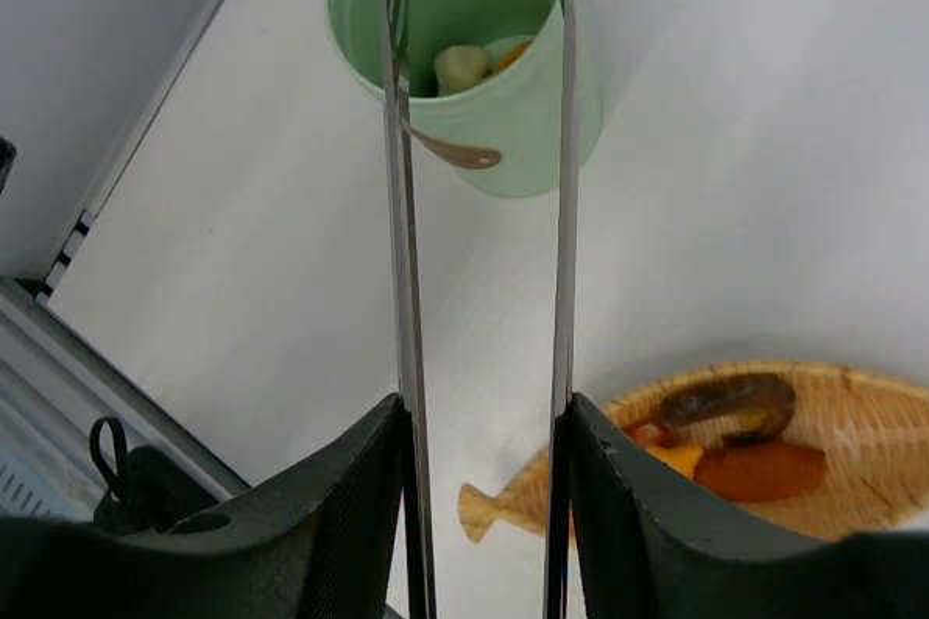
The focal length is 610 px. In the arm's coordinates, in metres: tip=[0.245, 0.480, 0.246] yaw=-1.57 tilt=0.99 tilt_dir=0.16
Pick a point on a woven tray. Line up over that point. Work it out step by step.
Woven tray: pixel (906, 445)
Going straight down, the gripper lands at: (578, 388)
Error right in the image ≈ 0.172 m
Error up in the image ≈ -0.028 m
Image right, in the arm's axes = (cos(yaw), sin(yaw)) = (cos(-1.57), sin(-1.57)) = (0.001, -1.000)
Image up, in the arm's axes = (-sin(yaw), cos(yaw)) = (1.000, 0.001)
Move = error right × image right + error up × image up = 0.172 × (0.001, -1.000) + (-0.028) × (1.000, 0.001) = (-0.028, -0.172) m
Target = tip + move = (0.245, 0.480) + (-0.028, -0.172) = (0.217, 0.308) m
Distance to move = √((-0.028)² + (-0.172)²) = 0.174 m
Lined up before the move (within 0.02 m)? 0.174 ≥ 0.02, so no
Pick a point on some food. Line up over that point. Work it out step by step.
Food: pixel (767, 471)
Going straight down, the gripper lands at: (578, 388)
Error right in the image ≈ 0.104 m
Error up in the image ≈ -0.044 m
Image right, in the arm's axes = (cos(yaw), sin(yaw)) = (cos(-1.57), sin(-1.57)) = (0.001, -1.000)
Image up, in the arm's axes = (-sin(yaw), cos(yaw)) = (1.000, 0.001)
Move = error right × image right + error up × image up = 0.104 × (0.001, -1.000) + (-0.044) × (1.000, 0.001) = (-0.044, -0.104) m
Target = tip + move = (0.245, 0.480) + (-0.044, -0.104) = (0.201, 0.376) m
Distance to move = √((-0.044)² + (-0.104)²) = 0.113 m
Lined up before the move (within 0.02 m)? 0.113 ≥ 0.02, so no
